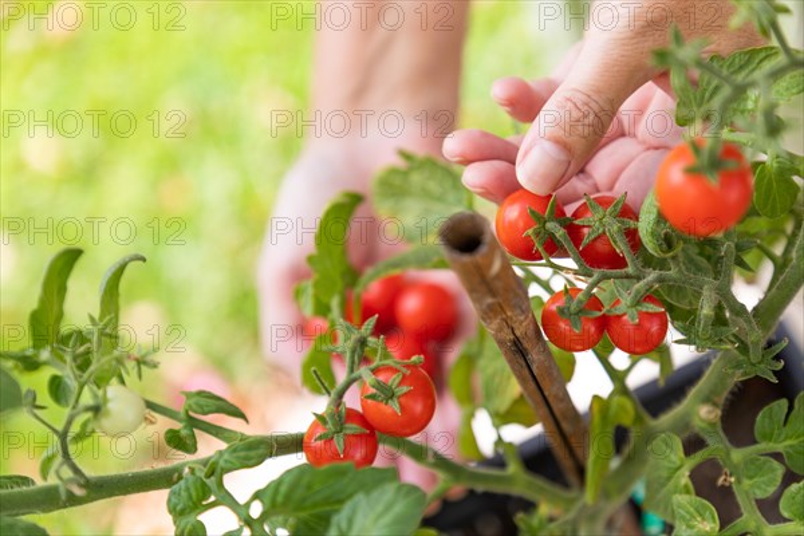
depth at the bamboo stake - 19.4 inches
the bamboo stake aperture needed - 0.6 inches
the green unripe tomato at (x=121, y=412) grip opening - 0.7 inches
line length the bamboo stake at (x=515, y=332) to the green unripe tomato at (x=121, y=412) - 5.5 inches
the green unripe tomato at (x=121, y=412) z distance from camera - 19.3 inches
